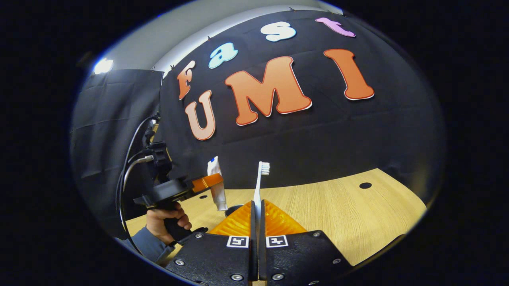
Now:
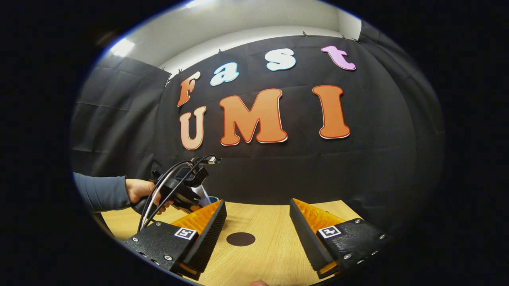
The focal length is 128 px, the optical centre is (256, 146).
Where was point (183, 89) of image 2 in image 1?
[181, 81]
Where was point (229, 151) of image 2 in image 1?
[248, 131]
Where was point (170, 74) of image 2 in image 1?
[163, 73]
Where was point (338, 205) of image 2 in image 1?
[377, 175]
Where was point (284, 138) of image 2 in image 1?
[309, 104]
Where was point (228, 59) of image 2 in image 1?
[221, 41]
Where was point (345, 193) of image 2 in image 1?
[380, 159]
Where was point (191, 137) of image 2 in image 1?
[202, 126]
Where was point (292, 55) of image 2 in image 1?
[289, 26]
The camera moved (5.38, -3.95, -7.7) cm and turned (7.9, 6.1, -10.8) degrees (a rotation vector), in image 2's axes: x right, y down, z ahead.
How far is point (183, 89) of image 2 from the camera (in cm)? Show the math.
In image 1: (181, 81)
Lens distortion: too large to triangulate
Estimated depth ≈ 85.9 cm
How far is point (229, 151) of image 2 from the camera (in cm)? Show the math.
In image 1: (248, 131)
Lens distortion: small
With the camera's turn undone = (248, 131) rotated by (-7.9, -6.1, 10.8) degrees = (236, 146)
Parallax in x = 236 - 229 = 7 px, too small to triangulate
Estimated depth ≈ 67.2 cm
